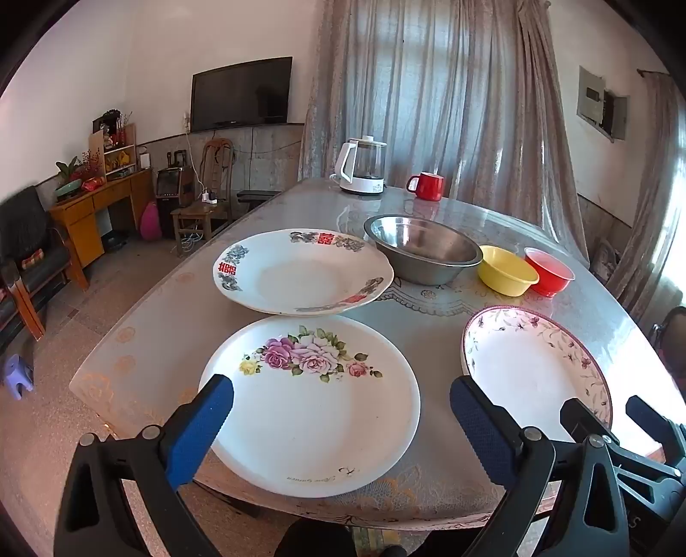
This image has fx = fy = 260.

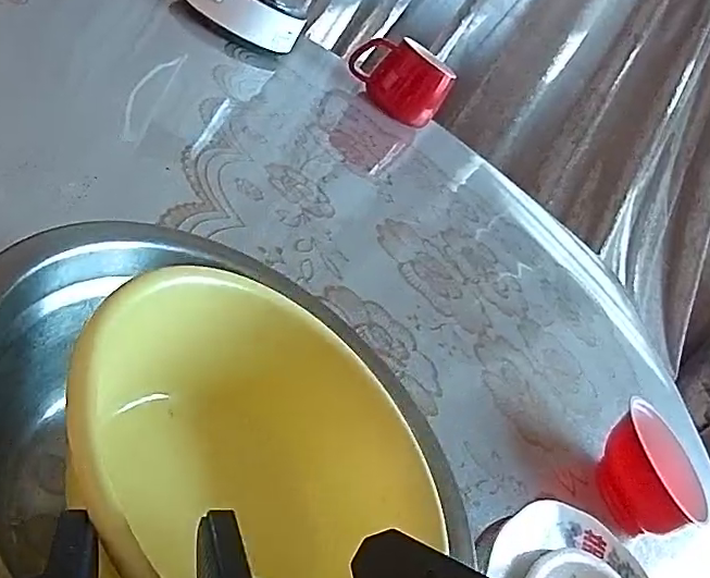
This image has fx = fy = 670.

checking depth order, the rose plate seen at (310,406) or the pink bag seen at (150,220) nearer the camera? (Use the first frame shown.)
the rose plate
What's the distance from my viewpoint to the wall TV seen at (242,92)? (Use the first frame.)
~1562 millimeters
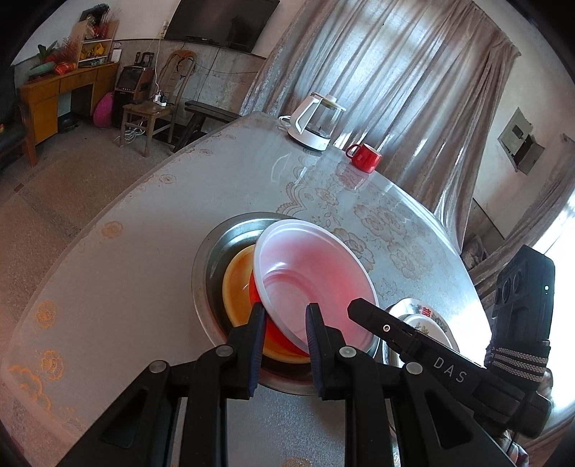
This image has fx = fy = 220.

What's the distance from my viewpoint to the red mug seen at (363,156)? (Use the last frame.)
~681 millimeters
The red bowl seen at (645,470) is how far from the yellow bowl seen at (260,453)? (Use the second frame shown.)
~331 millimeters
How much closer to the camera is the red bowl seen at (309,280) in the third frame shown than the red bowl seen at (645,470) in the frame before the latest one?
219 millimeters
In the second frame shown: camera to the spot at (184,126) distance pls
~418 millimeters
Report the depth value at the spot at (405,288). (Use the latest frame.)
~352 millimeters
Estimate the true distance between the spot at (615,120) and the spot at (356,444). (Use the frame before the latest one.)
~1903 millimeters
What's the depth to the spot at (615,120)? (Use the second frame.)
~1842 millimeters
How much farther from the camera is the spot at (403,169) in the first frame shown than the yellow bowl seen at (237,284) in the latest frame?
1582 millimeters
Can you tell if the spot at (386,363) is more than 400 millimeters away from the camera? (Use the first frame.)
no
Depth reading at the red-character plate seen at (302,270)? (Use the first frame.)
~328 millimeters
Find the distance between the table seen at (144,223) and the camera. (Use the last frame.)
~211 millimeters
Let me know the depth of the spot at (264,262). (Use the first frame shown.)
~320 millimeters
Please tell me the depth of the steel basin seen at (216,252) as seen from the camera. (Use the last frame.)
~169 millimeters
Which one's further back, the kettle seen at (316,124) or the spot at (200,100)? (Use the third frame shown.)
the spot at (200,100)
